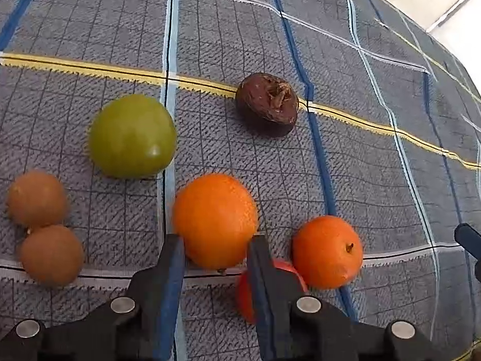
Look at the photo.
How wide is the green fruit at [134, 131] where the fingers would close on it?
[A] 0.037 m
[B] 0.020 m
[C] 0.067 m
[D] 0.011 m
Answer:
A
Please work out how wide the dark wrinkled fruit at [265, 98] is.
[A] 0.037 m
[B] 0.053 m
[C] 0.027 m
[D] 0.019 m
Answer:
A
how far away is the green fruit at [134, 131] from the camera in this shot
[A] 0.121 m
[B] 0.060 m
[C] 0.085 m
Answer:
A
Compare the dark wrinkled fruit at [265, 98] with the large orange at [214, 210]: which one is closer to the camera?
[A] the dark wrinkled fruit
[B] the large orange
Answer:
B
